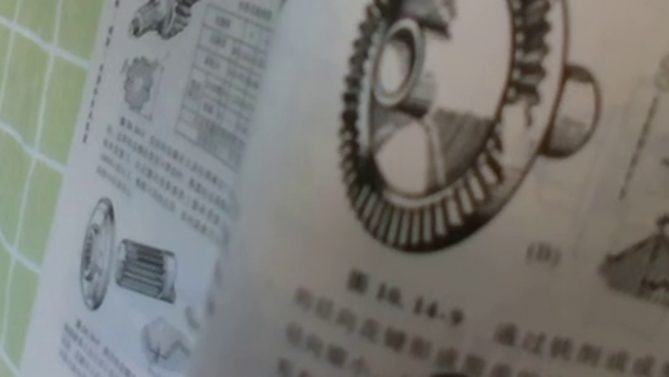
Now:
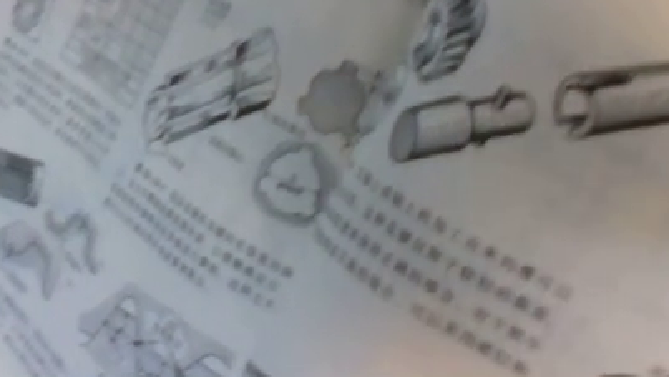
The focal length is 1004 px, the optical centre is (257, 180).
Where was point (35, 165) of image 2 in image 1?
[165, 255]
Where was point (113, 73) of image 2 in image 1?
[232, 146]
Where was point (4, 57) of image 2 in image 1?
[121, 139]
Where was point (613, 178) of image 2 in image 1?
out of view
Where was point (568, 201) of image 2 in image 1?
out of view
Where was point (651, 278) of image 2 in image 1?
out of view
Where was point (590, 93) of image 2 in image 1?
out of view
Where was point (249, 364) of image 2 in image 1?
out of view
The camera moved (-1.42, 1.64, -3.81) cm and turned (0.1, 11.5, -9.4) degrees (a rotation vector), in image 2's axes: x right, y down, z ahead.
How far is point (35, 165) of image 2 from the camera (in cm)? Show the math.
Match in image 1: (165, 255)
Lens distortion: small
Without the rotation = (165, 255) rotated by (-0.1, -11.5, 9.4) degrees = (-56, 226)
Parallax in x = -56 − 35 = -91 px
Pixels from centre = -56 − 257 = -313 px
Depth = (focal length × move right − pixels from centre × move ahead) / parallax = (1004 × (-1.42) − (-313) × (-3.81)) / (-91) = (-1425.68 − 1192.53) / (-91) = -2618.21 / (-91) = 28.8 cm
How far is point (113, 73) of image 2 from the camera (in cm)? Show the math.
Match in image 1: (232, 146)
Lens distortion: small
Without the rotation = (232, 146) rotated by (-0.1, -11.5, 9.4) degrees = (33, 126)
Parallax in x = 33 − 113 = -80 px
Pixels from centre = 33 − 257 = -224 px
Depth = (focal length × move right − pixels from centre × move ahead) / parallax = (1004 × (-1.42) − (-224) × (-3.81)) / (-80) = (-1425.68 − 853.44) / (-80) = -2279.12 / (-80) = 28.5 cm
